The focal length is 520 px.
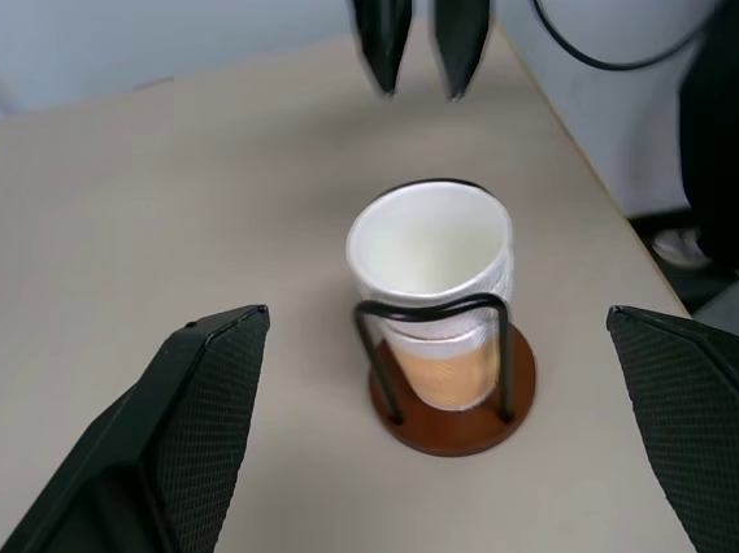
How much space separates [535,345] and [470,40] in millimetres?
187

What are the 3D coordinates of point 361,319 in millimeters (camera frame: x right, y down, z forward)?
(-4, 21, 251)

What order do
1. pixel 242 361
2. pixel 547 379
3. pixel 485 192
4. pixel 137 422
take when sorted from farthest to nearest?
pixel 547 379, pixel 485 192, pixel 242 361, pixel 137 422

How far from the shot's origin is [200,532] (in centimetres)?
7.1

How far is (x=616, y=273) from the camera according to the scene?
33.4cm

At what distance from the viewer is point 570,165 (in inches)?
16.19

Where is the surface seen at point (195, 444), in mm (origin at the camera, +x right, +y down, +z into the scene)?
(-23, 23, 69)

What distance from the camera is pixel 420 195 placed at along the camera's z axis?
0.808 feet

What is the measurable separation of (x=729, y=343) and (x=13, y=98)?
106.5 cm

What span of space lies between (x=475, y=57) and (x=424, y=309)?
10.1 centimetres

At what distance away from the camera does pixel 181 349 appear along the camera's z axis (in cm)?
7.5

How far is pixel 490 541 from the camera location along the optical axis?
9.79 inches

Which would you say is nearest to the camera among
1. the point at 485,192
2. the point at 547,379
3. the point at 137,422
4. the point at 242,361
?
the point at 137,422

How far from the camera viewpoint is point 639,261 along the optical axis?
13.21 inches

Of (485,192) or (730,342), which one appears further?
(485,192)

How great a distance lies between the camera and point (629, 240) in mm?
349

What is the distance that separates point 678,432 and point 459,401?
8.16 inches

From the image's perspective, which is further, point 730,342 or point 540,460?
point 540,460

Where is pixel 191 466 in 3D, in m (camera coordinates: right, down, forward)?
(-0.024, 0.025, 0.068)

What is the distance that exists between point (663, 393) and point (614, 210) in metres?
0.321

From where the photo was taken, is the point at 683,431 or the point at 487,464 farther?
the point at 487,464

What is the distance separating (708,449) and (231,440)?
7.2 cm

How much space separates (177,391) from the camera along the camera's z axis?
0.217ft
